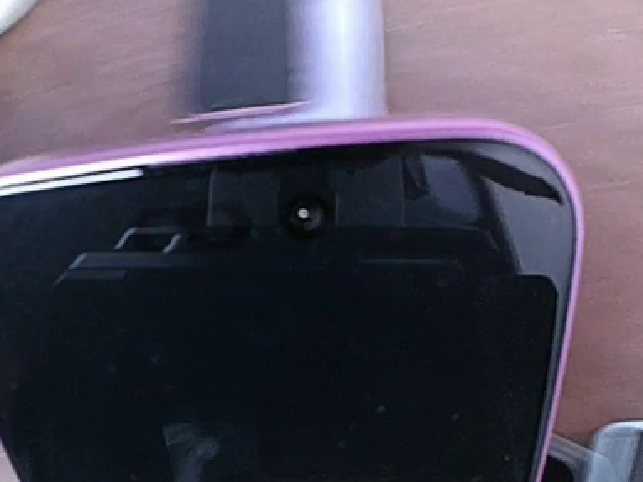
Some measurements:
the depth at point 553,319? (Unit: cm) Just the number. 6
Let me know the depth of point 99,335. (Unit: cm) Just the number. 6
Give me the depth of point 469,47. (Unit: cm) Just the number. 32
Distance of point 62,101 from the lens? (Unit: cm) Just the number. 33
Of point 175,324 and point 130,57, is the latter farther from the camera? yep
